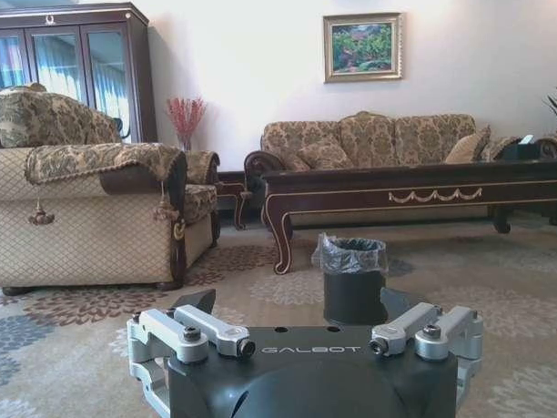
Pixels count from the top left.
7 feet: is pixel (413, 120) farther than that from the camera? yes
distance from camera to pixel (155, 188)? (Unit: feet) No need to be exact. 5 feet
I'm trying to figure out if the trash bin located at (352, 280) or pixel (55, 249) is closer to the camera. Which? the trash bin located at (352, 280)
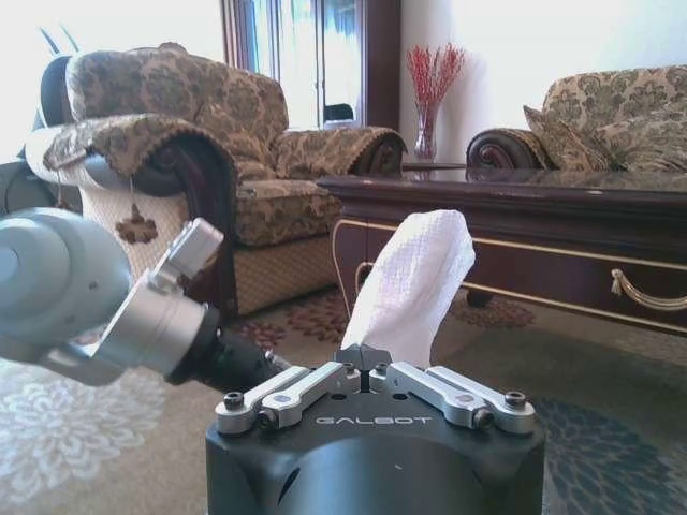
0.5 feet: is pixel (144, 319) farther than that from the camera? yes
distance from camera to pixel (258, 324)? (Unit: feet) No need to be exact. 5 feet
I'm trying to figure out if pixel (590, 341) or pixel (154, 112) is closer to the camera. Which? pixel (590, 341)
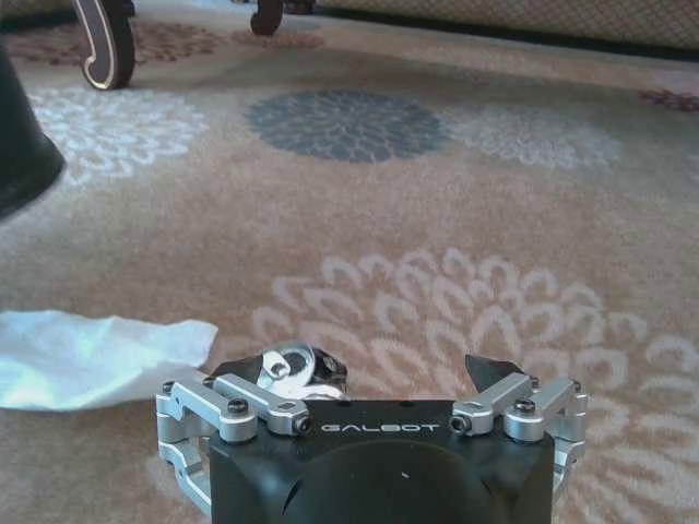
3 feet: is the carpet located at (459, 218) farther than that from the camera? no
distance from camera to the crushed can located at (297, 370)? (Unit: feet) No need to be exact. 1 foot
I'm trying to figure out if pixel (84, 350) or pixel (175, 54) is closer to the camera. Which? pixel (84, 350)
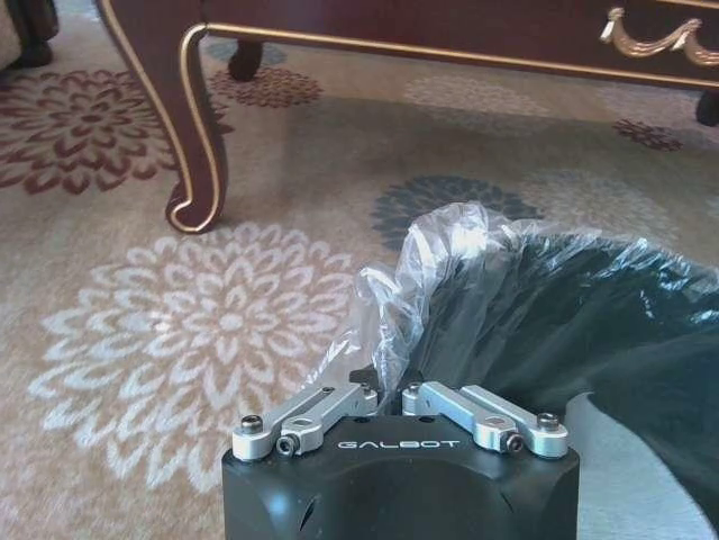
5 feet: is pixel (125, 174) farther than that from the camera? no
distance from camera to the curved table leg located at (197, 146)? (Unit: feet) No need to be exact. 2 feet
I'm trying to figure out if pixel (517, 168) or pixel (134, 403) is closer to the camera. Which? pixel (134, 403)
